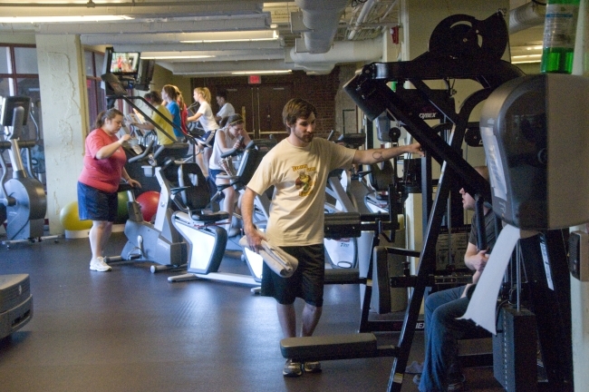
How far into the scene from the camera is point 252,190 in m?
3.51

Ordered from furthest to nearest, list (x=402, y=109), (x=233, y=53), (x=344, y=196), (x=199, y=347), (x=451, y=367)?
(x=233, y=53), (x=344, y=196), (x=199, y=347), (x=451, y=367), (x=402, y=109)

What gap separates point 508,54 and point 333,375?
81.2 inches

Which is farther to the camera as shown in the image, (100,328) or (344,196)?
(344,196)

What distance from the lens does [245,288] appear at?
18.9ft

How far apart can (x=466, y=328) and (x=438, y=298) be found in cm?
32

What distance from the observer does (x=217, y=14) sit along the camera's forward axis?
24.5ft

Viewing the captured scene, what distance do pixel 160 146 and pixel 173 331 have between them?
2261mm

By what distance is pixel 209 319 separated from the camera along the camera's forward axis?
4.78m

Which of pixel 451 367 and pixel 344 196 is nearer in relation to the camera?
pixel 451 367

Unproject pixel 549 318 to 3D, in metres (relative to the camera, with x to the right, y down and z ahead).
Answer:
(0.74, 0.36, 1.95)

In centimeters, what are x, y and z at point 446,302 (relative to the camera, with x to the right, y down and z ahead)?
(71, 50, 316)

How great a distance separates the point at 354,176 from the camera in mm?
7039

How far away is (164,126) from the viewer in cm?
849

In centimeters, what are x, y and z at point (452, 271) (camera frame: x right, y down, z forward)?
(68, 32, 288)

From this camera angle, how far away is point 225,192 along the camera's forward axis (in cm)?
706

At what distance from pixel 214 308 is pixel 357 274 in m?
1.49

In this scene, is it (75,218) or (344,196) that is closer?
(344,196)

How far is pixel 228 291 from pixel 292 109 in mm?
2558

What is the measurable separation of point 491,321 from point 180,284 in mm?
4650

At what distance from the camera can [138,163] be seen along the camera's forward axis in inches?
375

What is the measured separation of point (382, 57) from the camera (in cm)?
1077

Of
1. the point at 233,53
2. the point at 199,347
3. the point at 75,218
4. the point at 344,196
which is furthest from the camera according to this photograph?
the point at 233,53
